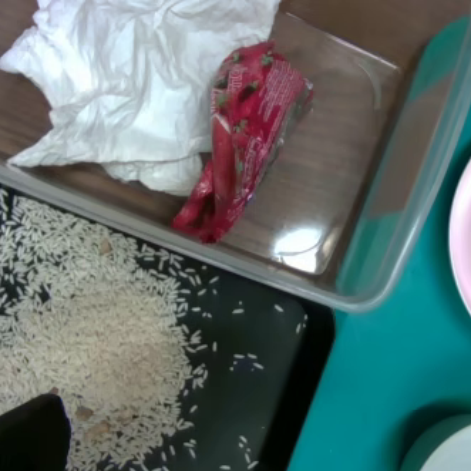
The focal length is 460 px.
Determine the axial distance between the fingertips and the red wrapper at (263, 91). 21cm
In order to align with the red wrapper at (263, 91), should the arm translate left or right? left
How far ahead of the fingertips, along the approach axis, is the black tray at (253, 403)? 16cm
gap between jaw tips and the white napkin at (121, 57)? 24cm
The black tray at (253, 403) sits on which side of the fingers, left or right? left
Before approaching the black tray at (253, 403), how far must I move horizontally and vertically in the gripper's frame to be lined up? left: 2cm; down: 15cm
